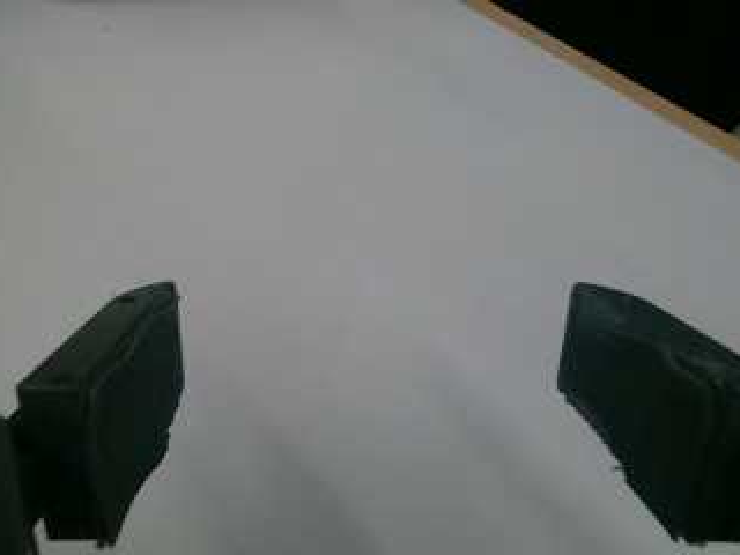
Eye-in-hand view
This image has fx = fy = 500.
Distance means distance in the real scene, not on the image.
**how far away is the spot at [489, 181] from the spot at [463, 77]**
Approximately 11.2 cm

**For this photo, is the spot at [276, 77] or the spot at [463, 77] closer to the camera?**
The spot at [276, 77]

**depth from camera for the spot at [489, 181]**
Approximately 25.8 cm

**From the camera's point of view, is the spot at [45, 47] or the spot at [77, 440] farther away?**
The spot at [45, 47]

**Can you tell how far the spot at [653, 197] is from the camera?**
Approximately 28.8 cm

